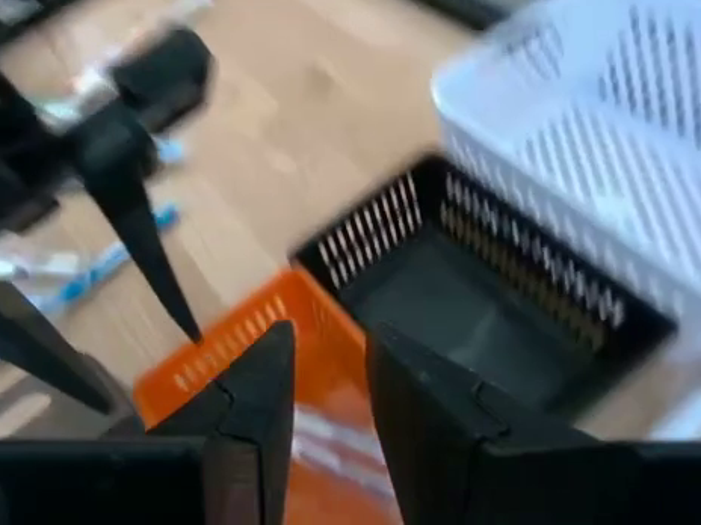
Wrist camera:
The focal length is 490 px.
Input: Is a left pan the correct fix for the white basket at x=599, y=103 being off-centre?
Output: no
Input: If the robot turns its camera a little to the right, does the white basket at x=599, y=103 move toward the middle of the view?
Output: yes
